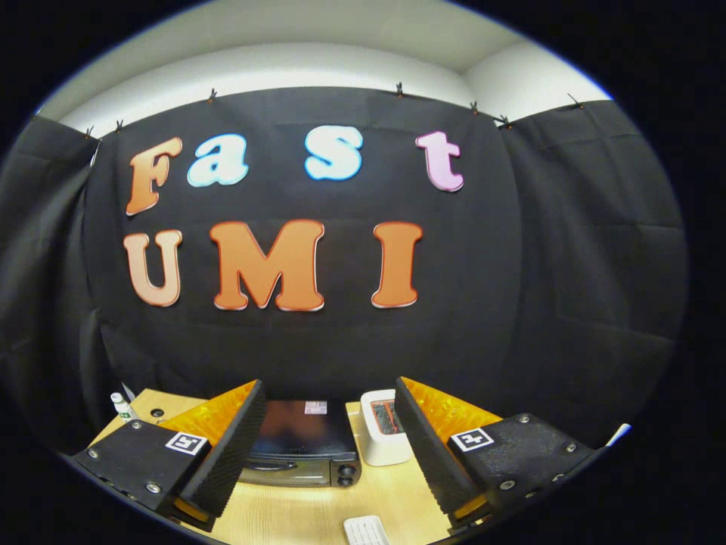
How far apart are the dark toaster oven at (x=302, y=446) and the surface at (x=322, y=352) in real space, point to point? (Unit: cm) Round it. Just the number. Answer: 45
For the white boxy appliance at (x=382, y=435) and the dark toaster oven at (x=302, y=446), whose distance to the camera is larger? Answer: white boxy appliance
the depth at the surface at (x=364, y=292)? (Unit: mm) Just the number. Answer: 769
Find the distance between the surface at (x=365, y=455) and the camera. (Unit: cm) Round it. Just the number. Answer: 42
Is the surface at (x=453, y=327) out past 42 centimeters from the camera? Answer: Yes.
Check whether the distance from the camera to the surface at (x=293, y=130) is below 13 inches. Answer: No.
